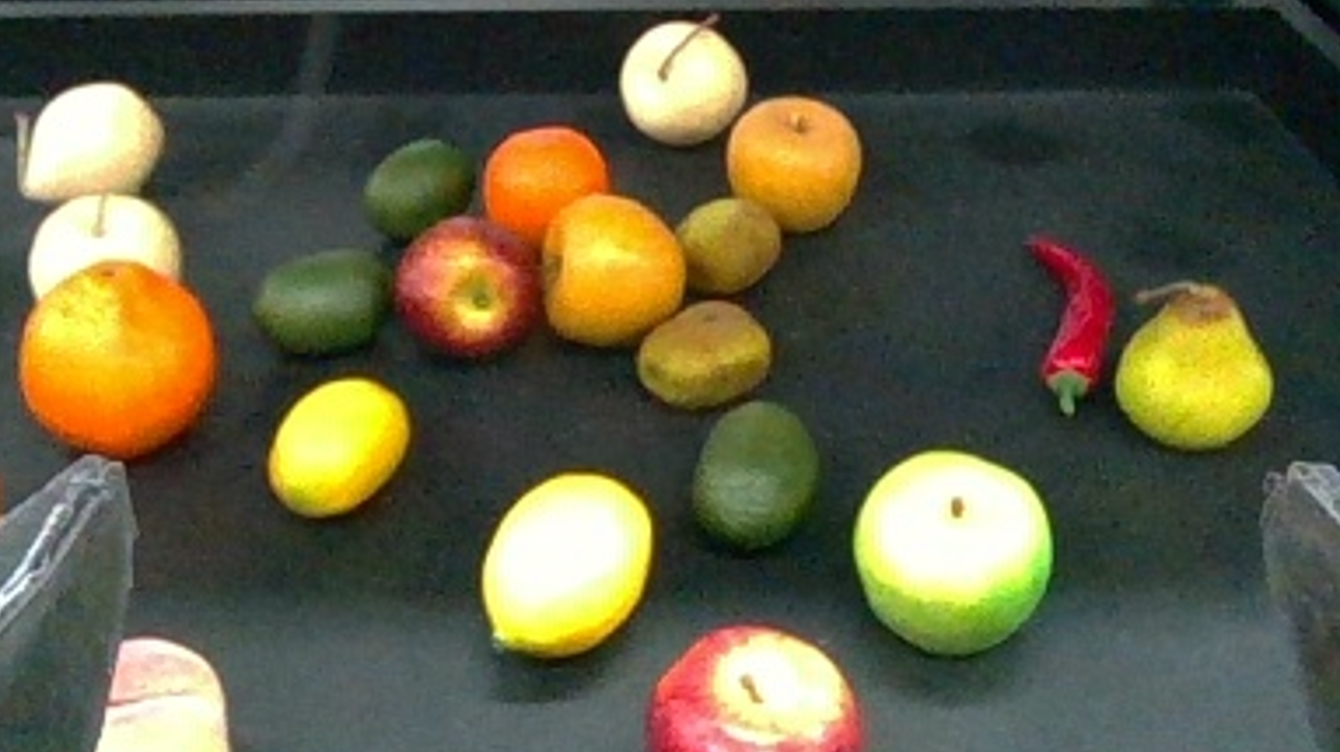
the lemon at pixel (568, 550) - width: 0.070 metres
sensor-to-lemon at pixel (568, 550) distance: 0.584 metres
